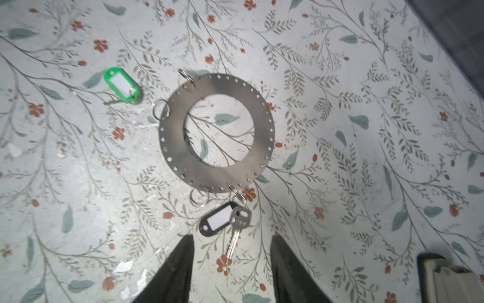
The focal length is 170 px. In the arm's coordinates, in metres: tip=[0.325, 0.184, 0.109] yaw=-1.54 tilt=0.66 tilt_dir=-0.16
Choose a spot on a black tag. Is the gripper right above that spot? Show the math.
Black tag: at (216, 219)
Spot straight below the gripper: (218, 212)
Offset right in the image ≈ -0.002 m
Offset up in the image ≈ -0.007 m
Image right, in the arm's axes = (cos(yaw), sin(yaw)) = (cos(-1.54), sin(-1.54)) = (0.031, -1.000)
Image up, in the arm's axes = (-sin(yaw), cos(yaw)) = (1.000, 0.031)
Move = offset right * image right + offset up * image up = -0.002 * (0.031, -1.000) + (-0.007) * (1.000, 0.031) = (-0.007, 0.002) m
Goal = tip + move = (0.325, 0.184) + (-0.007, 0.002) = (0.318, 0.186) m
Distance to move = sqrt((-0.007)^2 + 0.002^2) = 0.007 m
Lined up (within 0.02 m)? 0.007 < 0.02, so yes
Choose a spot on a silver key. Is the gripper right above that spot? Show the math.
Silver key: at (238, 225)
Spot straight below the gripper: (218, 212)
Offset right in the image ≈ 0.023 m
Offset up in the image ≈ -0.015 m
Image right, in the arm's axes = (cos(yaw), sin(yaw)) = (cos(-1.54), sin(-1.54)) = (0.031, -1.000)
Image up, in the arm's axes = (-sin(yaw), cos(yaw)) = (1.000, 0.031)
Move = offset right * image right + offset up * image up = 0.023 * (0.031, -1.000) + (-0.015) * (1.000, 0.031) = (-0.014, -0.023) m
Goal = tip + move = (0.325, 0.184) + (-0.014, -0.023) = (0.311, 0.161) m
Distance to move = sqrt((-0.014)^2 + (-0.023)^2) = 0.027 m
Lined up (within 0.02 m)? 0.027 >= 0.02, so no
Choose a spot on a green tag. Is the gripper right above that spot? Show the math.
Green tag: at (121, 85)
Spot straight below the gripper: (218, 212)
Offset right in the image ≈ -0.113 m
Offset up in the image ≈ 0.136 m
Image right, in the arm's axes = (cos(yaw), sin(yaw)) = (cos(-1.54), sin(-1.54)) = (0.031, -1.000)
Image up, in the arm's axes = (-sin(yaw), cos(yaw)) = (1.000, 0.031)
Move = offset right * image right + offset up * image up = -0.113 * (0.031, -1.000) + 0.136 * (1.000, 0.031) = (0.132, 0.117) m
Goal = tip + move = (0.325, 0.184) + (0.132, 0.117) = (0.457, 0.301) m
Distance to move = sqrt(0.132^2 + 0.117^2) = 0.176 m
Lined up (within 0.02 m)? 0.176 >= 0.02, so no
